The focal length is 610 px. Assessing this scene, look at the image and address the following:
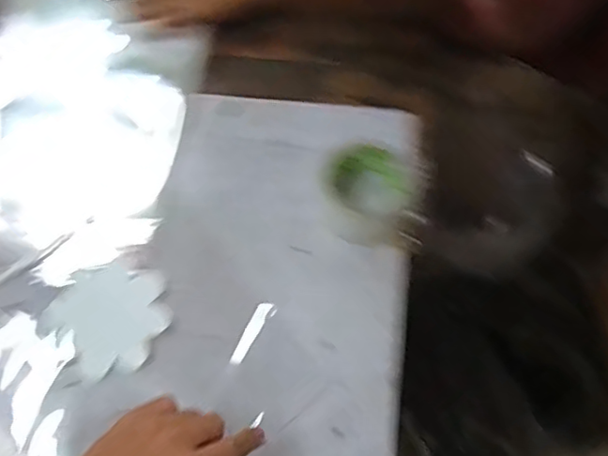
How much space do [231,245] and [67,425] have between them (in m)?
0.222

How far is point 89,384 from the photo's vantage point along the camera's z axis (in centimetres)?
56.7

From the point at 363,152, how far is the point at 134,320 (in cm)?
28.5

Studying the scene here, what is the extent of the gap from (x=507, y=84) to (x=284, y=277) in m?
0.937

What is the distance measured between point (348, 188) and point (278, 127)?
0.398 ft

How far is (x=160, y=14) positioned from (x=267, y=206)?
0.290 meters

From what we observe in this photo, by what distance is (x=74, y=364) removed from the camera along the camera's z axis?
0.576 m

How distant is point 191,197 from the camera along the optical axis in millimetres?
646

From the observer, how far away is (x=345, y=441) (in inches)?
21.46

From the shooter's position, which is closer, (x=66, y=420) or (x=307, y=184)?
(x=66, y=420)

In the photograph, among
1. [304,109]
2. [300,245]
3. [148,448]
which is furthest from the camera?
[304,109]

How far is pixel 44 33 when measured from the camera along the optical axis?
2.361ft

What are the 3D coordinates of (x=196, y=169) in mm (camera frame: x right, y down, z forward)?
(-116, -63, 663)

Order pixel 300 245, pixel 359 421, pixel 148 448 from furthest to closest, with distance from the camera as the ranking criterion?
1. pixel 300 245
2. pixel 359 421
3. pixel 148 448

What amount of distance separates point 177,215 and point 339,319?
0.656 feet

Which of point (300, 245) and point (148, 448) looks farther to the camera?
point (300, 245)

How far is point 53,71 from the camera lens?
704 millimetres

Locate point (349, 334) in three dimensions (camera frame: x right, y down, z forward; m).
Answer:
(0.043, 0.101, 0.580)

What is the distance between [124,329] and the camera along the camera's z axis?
587 mm

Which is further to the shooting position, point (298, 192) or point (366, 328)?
point (298, 192)

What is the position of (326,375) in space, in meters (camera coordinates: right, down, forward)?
(0.020, 0.136, 0.565)

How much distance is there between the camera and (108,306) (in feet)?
1.952

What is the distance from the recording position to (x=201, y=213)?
63.4 centimetres
